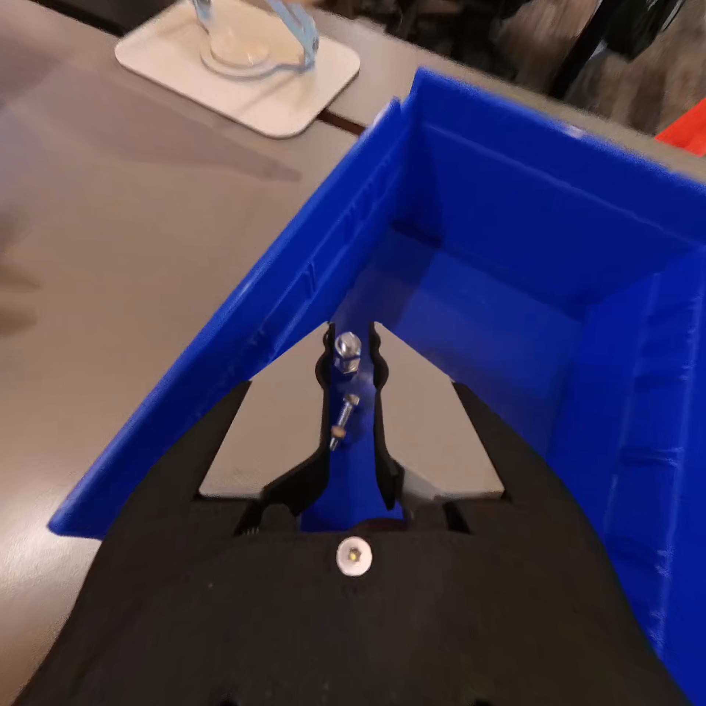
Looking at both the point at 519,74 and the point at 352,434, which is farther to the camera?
the point at 519,74

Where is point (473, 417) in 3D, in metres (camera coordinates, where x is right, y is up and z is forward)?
(0.033, -0.018, 0.082)

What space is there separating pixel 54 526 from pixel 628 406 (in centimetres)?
26.4

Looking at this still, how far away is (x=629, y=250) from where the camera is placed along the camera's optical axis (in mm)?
201

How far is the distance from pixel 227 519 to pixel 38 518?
0.208 metres

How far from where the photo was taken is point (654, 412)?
15.5cm

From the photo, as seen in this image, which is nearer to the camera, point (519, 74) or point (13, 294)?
point (13, 294)

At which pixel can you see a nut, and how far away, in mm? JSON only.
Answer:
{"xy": [346, 351], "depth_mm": 167}

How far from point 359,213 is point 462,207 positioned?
99mm

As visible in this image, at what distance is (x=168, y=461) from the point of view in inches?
2.74

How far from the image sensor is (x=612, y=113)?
1595mm

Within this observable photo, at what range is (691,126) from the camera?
1.053 metres

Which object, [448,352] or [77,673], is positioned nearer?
[77,673]

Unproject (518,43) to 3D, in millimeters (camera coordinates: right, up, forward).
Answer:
(972, 1820, 1742)

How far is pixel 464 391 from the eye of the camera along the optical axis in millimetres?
91

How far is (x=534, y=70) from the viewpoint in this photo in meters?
1.664

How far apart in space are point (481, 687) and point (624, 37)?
222.2 cm

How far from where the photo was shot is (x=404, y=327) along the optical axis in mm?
233
